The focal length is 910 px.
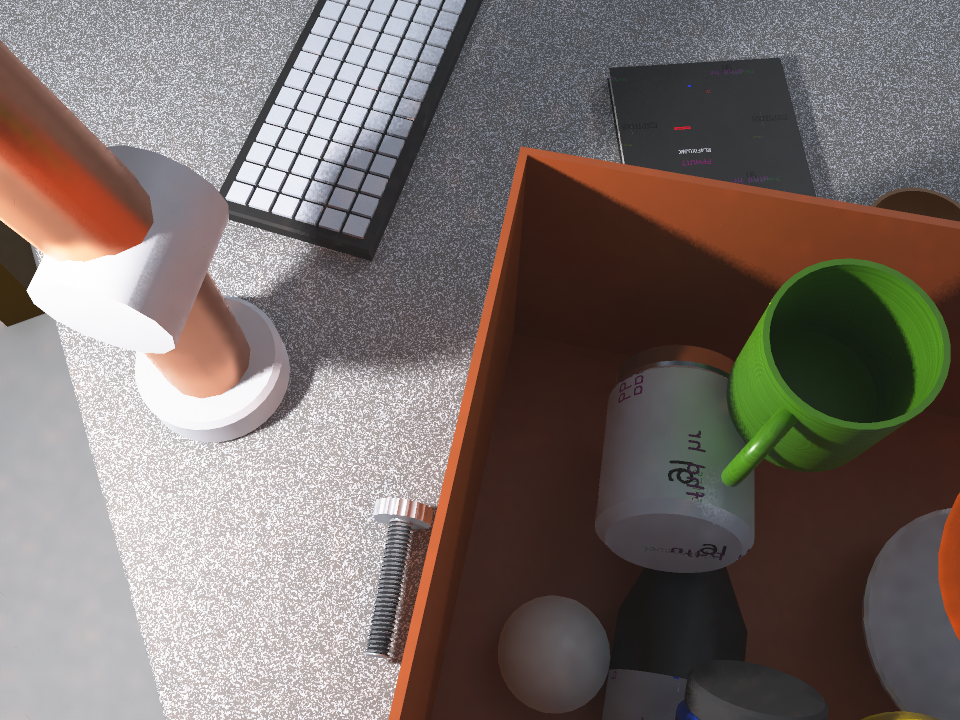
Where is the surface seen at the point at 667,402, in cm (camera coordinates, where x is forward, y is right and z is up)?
(49.9, 10.3, -2.3)

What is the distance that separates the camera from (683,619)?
1.672 feet

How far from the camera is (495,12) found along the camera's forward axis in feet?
2.574

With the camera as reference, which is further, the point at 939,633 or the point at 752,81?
the point at 752,81

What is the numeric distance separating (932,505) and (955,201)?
0.765ft

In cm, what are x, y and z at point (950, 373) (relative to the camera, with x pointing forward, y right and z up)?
(58.0, 29.9, -0.9)

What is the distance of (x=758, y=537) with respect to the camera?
1.980 feet

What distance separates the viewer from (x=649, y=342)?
629 mm

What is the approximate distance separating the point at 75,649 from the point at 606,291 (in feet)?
3.045

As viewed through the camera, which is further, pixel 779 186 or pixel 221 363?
pixel 779 186

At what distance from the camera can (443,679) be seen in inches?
22.39

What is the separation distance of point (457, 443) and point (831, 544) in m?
0.325

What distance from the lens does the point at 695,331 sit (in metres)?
0.600

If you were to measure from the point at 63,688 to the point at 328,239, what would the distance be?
0.792m

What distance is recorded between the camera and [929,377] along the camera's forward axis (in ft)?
1.372

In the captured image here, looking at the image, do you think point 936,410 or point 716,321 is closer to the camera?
point 716,321

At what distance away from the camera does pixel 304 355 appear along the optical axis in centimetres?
65.9
